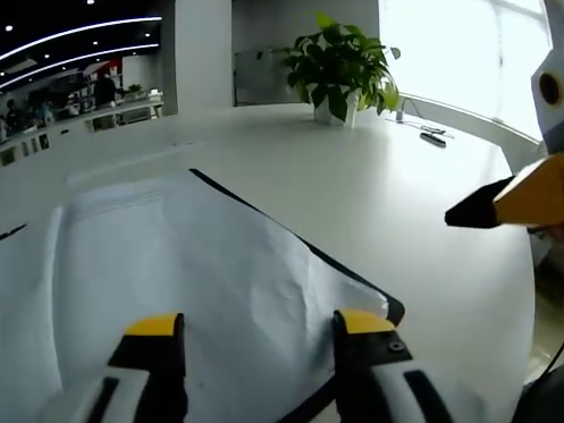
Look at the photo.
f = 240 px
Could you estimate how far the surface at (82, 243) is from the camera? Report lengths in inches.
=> Roughly 5.9 inches
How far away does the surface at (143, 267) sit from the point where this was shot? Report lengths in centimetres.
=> Roughly 14.2 centimetres
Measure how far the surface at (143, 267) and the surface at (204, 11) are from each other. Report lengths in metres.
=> Roughly 3.043 metres
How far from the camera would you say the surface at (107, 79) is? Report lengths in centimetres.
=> Roughly 294.2 centimetres
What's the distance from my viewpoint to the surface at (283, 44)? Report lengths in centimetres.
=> Roughly 262.5 centimetres
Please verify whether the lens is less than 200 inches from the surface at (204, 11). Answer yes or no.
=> Yes
